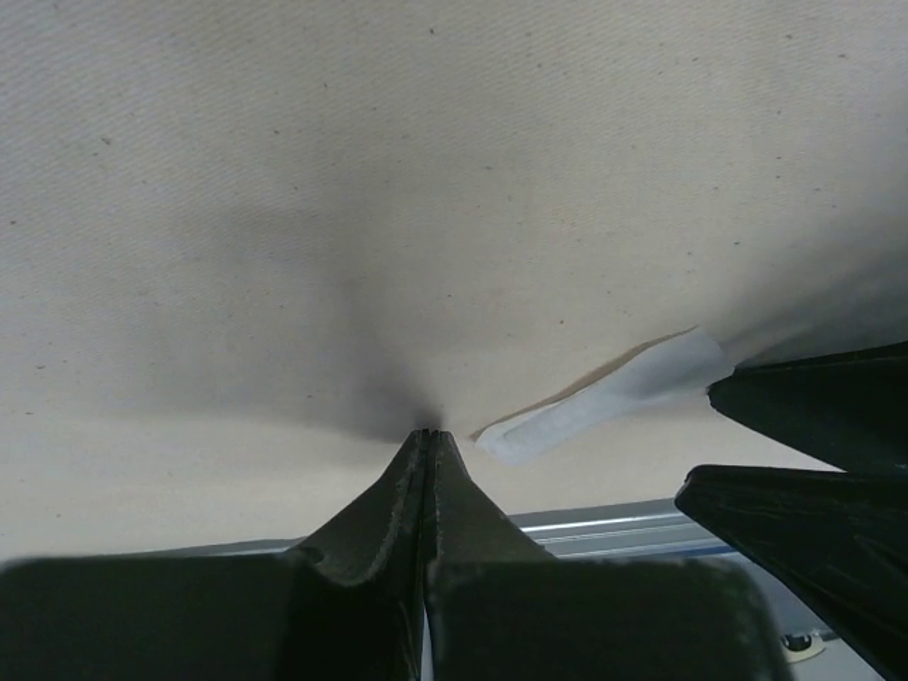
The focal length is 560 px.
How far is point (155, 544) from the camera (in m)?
0.194
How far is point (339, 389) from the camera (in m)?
0.132
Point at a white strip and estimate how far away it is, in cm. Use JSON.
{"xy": [685, 362], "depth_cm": 14.1}
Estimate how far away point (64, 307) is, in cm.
10.1
